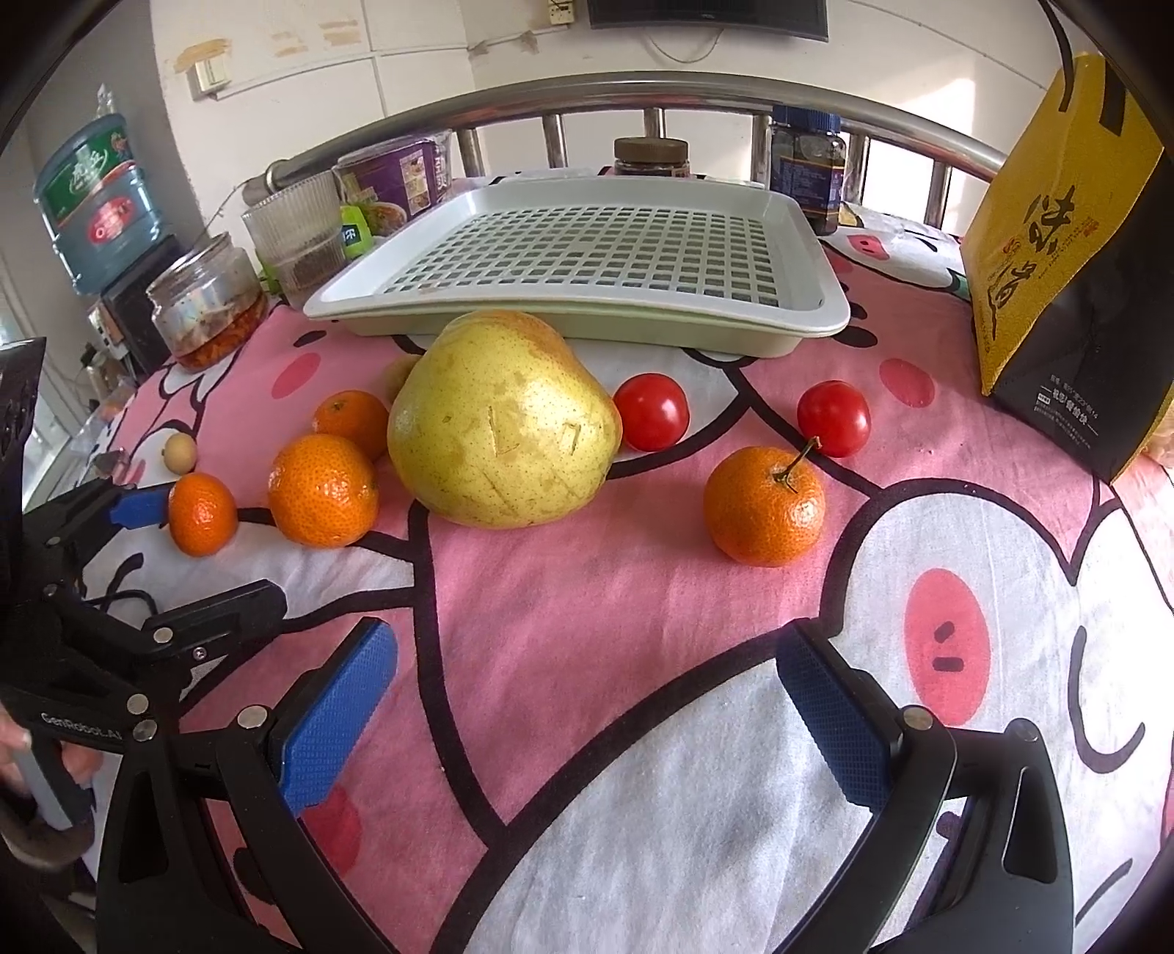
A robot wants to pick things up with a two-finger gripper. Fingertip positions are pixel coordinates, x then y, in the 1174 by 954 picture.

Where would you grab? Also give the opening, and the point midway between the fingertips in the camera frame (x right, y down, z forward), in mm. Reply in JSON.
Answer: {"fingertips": [[674, 488], [842, 558]], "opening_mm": 61, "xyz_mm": [56, 10, 137]}

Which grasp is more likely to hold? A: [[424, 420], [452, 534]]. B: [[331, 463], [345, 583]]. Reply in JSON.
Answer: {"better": "B", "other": "misses"}

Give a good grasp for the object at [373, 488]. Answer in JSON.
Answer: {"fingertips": [[271, 587], [406, 443]]}

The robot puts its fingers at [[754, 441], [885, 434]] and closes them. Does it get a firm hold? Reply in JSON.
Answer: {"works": true}

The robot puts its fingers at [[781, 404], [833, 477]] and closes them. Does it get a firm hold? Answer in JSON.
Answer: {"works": true}

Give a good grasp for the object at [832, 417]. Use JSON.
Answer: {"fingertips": [[768, 410], [887, 460]]}

